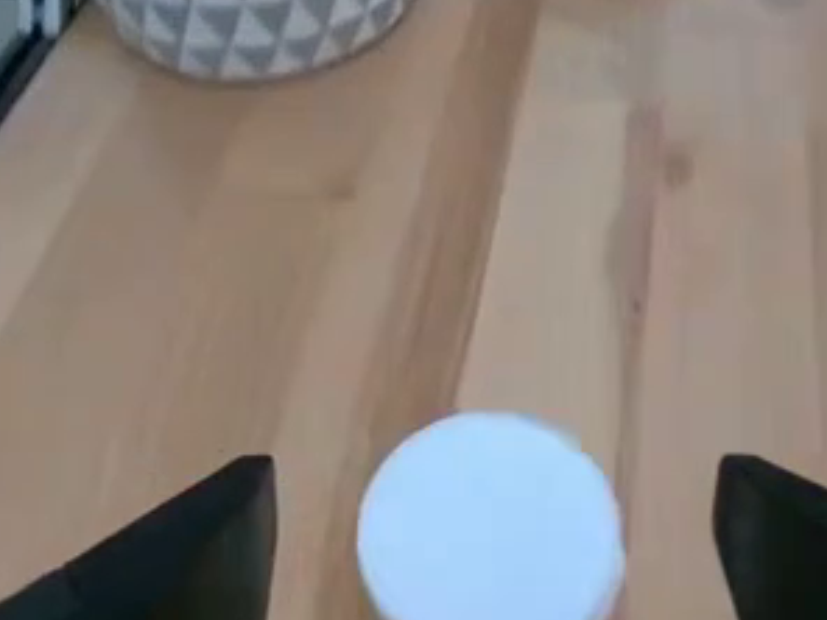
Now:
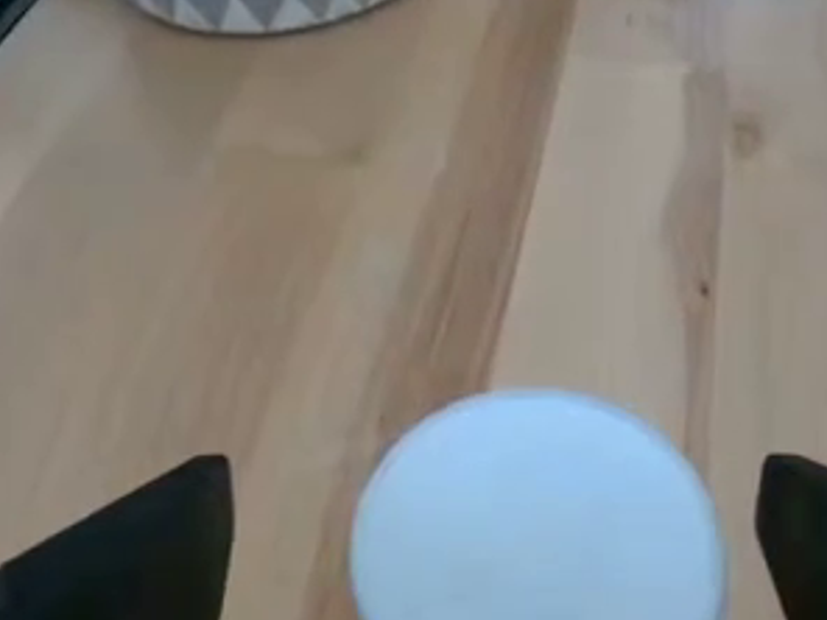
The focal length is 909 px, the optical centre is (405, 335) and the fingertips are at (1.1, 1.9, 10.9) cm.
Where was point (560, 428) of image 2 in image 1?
[507, 446]
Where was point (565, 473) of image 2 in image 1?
[511, 481]
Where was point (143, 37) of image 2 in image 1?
[151, 86]
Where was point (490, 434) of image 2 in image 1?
[456, 452]
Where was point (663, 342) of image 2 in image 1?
[603, 355]
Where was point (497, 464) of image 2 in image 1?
[462, 475]
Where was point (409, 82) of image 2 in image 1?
[387, 123]
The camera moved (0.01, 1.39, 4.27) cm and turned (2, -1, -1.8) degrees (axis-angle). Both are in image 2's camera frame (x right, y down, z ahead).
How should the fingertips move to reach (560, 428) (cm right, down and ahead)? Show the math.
In image 1: (507, 446)
Lens distortion: small
With the camera's turn undone = (507, 446) rotated by (-2, 1, 1.8) degrees = (520, 482)
Shift in y = 482 - 428 = 54 px
Pixels from centre = 482 - 335 = 147 px
Depth = (focal length × move down - pixels from centre × move ahead) / shift = (909 × 1.39 - 147 × 4.27) / 54 = (1263.51 - 627.69) / 54 = 635.82 / 54 = 11.8 cm
Right of the camera = (x - centre x) × depth / focal length = (560 - 405) × 11.8 / 909 = 2.0 cm
Down from the camera = (y - centre y) × depth / focal length = (428 - 335) × 11.8 / 909 = 1.2 cm
From the fingertips = (right, down, depth) - fingertips = (2.0, 1.2, 11.8) - (1.1, 1.9, 10.9) = (0.9, -0.7, 0.9) cm
Is that point where the fingertips would close? maybe
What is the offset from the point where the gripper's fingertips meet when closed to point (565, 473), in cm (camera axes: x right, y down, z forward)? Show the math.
In image 1: (511, 481)
Lens distortion: small
With the camera's turn undone = (511, 481) rotated by (-2, 1, 1.8) degrees = (523, 518)
Shift in y = 518 - 473 = 45 px
Pixels from centre = 518 - 335 = 183 px
Depth = (focal length × move down - pixels from centre × move ahead) / shift = (909 × 1.39 - 183 × 4.27) / 45 = (1263.51 - 781.41) / 45 = 482.1 / 45 = 10.7 cm
Right of the camera = (x - centre x) × depth / focal length = (565 - 405) × 10.7 / 909 = 1.9 cm
Down from the camera = (y - centre y) × depth / focal length = (473 - 335) × 10.7 / 909 = 1.6 cm
From the fingertips = (right, down, depth) - fingertips = (1.9, 1.6, 10.7) - (1.1, 1.9, 10.9) = (0.8, -0.3, -0.2) cm
Is that point where the fingertips would close? yes
